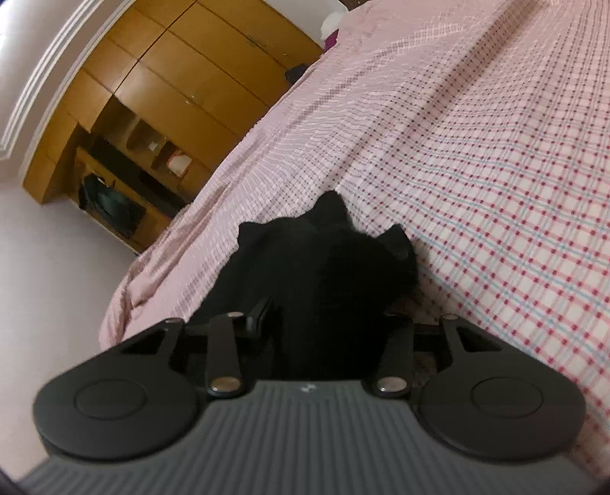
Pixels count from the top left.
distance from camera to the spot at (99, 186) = 2.37 m
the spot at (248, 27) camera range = 2.10 m
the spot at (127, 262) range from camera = 2.83 m
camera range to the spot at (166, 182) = 2.88 m
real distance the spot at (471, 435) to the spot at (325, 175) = 0.23 m
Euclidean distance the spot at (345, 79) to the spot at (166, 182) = 2.98 m
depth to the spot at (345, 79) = 0.46 m
